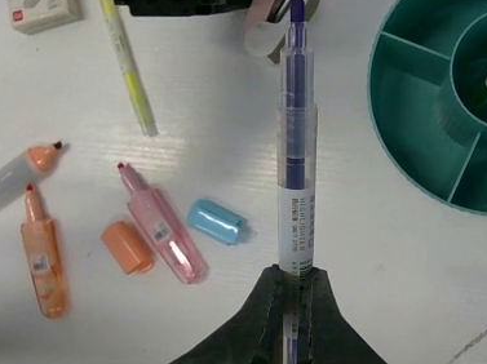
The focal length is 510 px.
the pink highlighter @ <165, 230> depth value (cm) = 39.8
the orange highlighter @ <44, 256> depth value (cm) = 41.7
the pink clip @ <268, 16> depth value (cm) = 36.5
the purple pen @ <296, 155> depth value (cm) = 12.7
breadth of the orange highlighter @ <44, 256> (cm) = 2.7
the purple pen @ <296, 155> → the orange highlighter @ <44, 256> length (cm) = 36.8
